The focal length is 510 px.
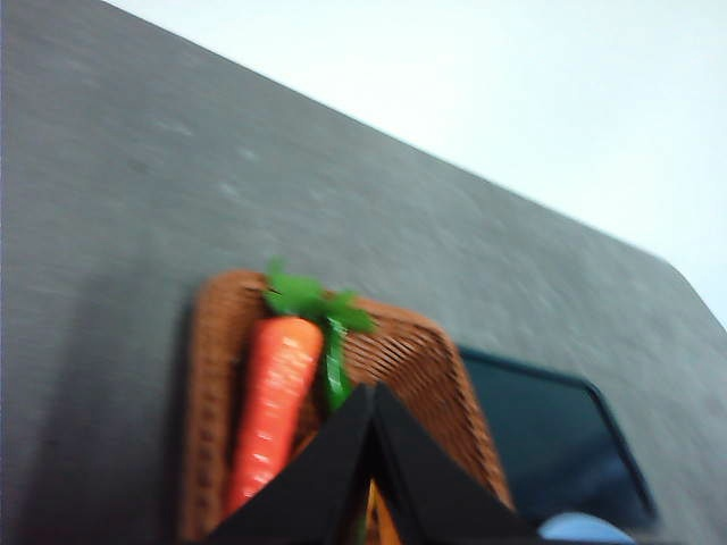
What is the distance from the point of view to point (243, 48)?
0.661 metres

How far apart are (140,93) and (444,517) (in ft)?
1.806

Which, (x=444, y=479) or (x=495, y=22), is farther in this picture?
(x=495, y=22)

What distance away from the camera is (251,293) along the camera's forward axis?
32.6 centimetres

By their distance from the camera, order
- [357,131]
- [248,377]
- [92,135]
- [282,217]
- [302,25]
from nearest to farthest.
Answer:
[248,377] < [92,135] < [282,217] < [302,25] < [357,131]

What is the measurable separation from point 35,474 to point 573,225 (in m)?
0.912

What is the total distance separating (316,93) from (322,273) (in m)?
0.352

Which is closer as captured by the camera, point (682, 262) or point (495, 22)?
point (495, 22)

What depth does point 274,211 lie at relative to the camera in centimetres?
50.1

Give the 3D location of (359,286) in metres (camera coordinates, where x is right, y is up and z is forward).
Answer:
(-0.018, -0.014, 0.492)

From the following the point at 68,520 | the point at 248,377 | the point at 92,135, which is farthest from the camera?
the point at 92,135

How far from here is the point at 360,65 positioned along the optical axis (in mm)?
702

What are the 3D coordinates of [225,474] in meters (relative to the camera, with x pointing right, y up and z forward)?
(-0.080, -0.106, 0.270)

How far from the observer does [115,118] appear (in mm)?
469

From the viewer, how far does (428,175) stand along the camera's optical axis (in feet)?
2.499

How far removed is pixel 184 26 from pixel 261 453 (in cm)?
56.1

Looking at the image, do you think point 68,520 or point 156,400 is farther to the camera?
point 156,400

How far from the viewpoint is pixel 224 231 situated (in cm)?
44.4

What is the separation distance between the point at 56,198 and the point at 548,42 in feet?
2.103

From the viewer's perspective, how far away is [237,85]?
0.638 metres

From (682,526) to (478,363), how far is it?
0.259 meters

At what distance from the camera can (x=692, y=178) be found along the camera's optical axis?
0.970 m

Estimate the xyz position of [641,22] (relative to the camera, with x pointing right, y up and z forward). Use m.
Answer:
(0.366, 0.348, 0.721)
